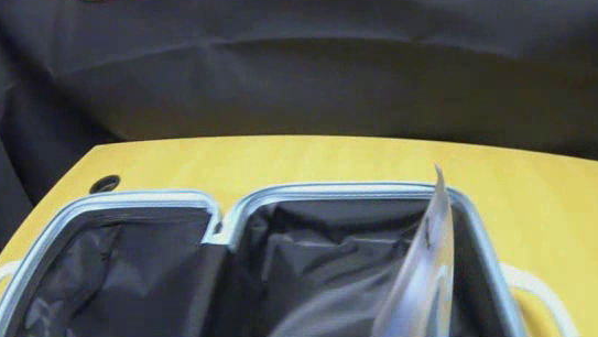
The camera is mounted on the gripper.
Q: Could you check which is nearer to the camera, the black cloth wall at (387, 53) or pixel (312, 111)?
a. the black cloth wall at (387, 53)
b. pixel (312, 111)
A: a
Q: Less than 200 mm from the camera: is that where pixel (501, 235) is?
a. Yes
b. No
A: b
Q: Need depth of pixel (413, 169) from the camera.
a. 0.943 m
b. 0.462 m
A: b
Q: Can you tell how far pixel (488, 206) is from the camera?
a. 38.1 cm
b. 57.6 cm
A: a
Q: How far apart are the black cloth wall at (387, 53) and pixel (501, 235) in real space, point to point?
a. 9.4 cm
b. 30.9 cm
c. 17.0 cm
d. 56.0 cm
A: b
